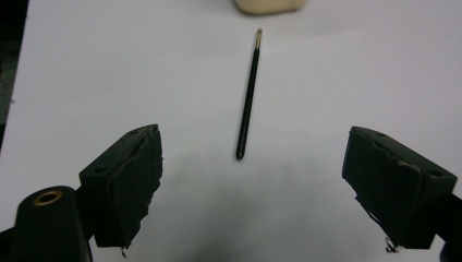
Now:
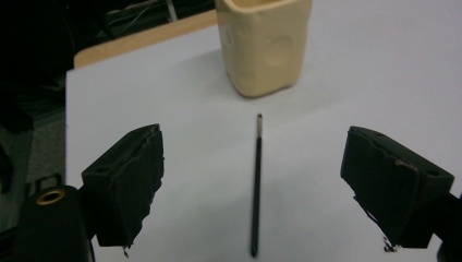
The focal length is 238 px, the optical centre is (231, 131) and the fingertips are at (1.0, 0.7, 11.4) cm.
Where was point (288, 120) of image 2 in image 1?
[290, 39]
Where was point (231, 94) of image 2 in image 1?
[230, 10]
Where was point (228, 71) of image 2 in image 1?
out of view
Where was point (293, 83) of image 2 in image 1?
[299, 7]
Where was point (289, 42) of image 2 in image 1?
out of view
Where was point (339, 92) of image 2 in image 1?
[349, 22]
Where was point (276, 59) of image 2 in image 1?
out of view
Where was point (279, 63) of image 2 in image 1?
out of view
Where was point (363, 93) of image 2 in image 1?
[374, 26]
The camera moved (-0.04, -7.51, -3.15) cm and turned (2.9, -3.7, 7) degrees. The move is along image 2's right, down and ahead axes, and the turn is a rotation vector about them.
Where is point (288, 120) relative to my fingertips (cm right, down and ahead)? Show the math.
Match in image 1: (290, 39)
Lens distortion: small
With the camera's turn undone = (290, 39) rotated by (-2.9, 3.7, -7) degrees = (294, 44)
Parallax in y = 44 - 120 = -76 px
Pixels from centre = 44 - 131 = -87 px
Depth = (focal length · move down - pixels from centre · move ahead) / parallax = (238 · (-7.51) - (-87) · (-3.15)) / (-76) = (-1787.38 - 274.05) / (-76) = -2061.43 / (-76) = 27.1 cm
Right of the camera = (x - centre x) · depth / focal length = (288 - 231) · 27.1 / 238 = 6.5 cm
Down from the camera = (y - centre y) · depth / focal length = (120 - 131) · 27.1 / 238 = -1.3 cm
From the fingertips = (right, down, depth) - fingertips = (6.5, -1.3, 27.1) - (1.0, 0.7, 11.4) = (5.5, -2.0, 15.7) cm
Would the fingertips close on that exact spot? no
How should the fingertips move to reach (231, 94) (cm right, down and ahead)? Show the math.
Match in image 1: (230, 10)
Lens distortion: small
With the camera's turn undone = (230, 10) rotated by (-2.9, 3.7, -7) degrees = (232, 25)
Parallax in y = 25 - 94 = -69 px
Pixels from centre = 25 - 131 = -106 px
Depth = (focal length · move down - pixels from centre · move ahead) / parallax = (238 · (-7.51) - (-106) · (-3.15)) / (-69) = (-1787.38 - 333.9) / (-69) = -2121.28 / (-69) = 30.7 cm
Right of the camera = (x - centre x) · depth / focal length = (231 - 231) · 30.7 / 238 = 0.0 cm
Down from the camera = (y - centre y) · depth / focal length = (94 - 131) · 30.7 / 238 = -4.8 cm
From the fingertips = (right, down, depth) - fingertips = (0.0, -4.8, 30.7) - (1.0, 0.7, 11.4) = (-1.0, -5.5, 19.3) cm
Would the fingertips close on that exact spot? no
